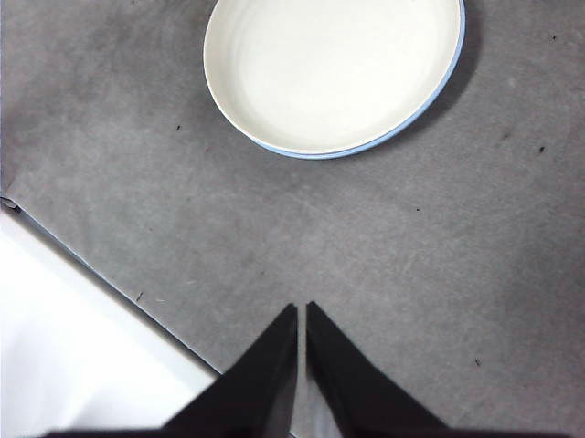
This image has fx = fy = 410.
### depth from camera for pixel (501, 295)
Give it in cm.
26.5 cm

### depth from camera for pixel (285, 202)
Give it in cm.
33.3 cm

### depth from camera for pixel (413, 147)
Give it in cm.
30.9 cm

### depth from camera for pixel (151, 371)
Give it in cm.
33.2 cm

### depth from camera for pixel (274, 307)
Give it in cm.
31.2 cm

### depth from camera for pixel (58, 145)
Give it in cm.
43.5 cm

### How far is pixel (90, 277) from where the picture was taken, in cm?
37.8 cm

